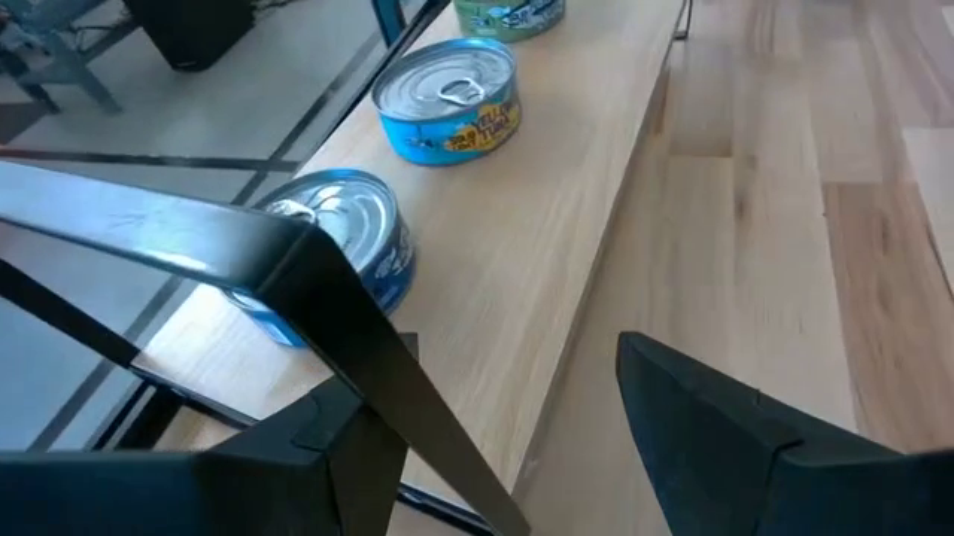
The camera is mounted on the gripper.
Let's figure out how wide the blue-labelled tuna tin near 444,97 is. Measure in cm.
7.7cm wide.
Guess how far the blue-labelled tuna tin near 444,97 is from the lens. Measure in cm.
About 26.6cm.
